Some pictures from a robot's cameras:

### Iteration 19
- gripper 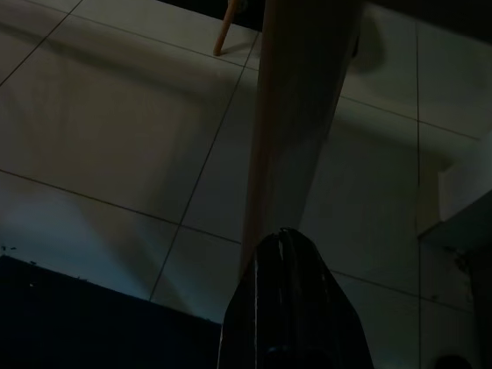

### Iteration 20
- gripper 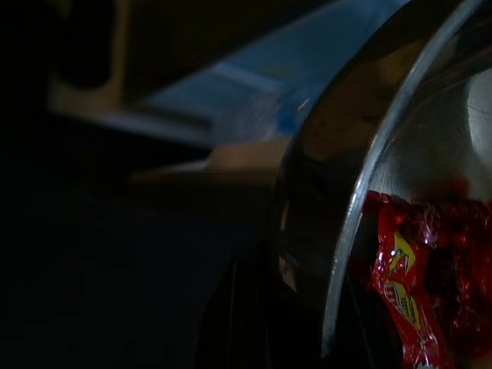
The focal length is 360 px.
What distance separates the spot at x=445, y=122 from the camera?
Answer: 14.2 centimeters
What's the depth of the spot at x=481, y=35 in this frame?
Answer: 10.0 centimeters
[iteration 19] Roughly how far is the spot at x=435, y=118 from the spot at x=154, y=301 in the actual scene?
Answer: 101.7 centimeters
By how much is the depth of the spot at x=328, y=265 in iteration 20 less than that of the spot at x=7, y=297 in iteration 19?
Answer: 60.8 centimeters
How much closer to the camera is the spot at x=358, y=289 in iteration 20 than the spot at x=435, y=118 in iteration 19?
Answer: 107.1 centimeters
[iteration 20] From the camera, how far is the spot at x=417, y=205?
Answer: 14.8 centimeters
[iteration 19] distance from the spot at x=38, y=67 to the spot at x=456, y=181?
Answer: 112.5 centimeters
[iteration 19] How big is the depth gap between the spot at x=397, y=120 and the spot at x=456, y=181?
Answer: 27.7 centimeters
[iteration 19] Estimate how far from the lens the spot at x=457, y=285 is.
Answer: 87.8 centimeters
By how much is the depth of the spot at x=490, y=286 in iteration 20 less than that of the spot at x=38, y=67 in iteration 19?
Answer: 82.8 centimeters
